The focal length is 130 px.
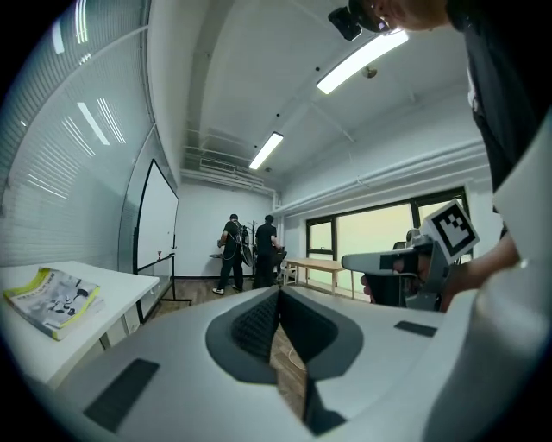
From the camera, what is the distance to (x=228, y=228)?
2598 mm

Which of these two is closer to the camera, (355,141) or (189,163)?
(355,141)

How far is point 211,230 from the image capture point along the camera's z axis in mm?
3331

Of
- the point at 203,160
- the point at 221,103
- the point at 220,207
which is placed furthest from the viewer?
the point at 220,207

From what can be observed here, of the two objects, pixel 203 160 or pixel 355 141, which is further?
pixel 203 160

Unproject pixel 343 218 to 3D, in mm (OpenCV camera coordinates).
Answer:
(1559, -26, 2817)

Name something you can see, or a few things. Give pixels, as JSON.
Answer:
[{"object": "book", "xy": [51, 299]}]

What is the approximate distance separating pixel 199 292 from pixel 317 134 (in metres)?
4.105

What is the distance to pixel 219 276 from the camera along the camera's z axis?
322.8 centimetres

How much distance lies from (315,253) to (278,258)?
116.8 cm

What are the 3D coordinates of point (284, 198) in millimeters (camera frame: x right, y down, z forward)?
(251, -694, 4088)

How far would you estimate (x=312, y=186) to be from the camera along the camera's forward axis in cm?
310.8

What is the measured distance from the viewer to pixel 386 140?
1652 millimetres

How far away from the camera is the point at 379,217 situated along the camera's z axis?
2.138 metres

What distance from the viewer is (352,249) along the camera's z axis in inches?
101.50

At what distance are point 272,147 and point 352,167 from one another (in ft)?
5.191

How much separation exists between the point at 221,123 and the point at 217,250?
3.106m

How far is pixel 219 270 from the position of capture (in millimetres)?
3257
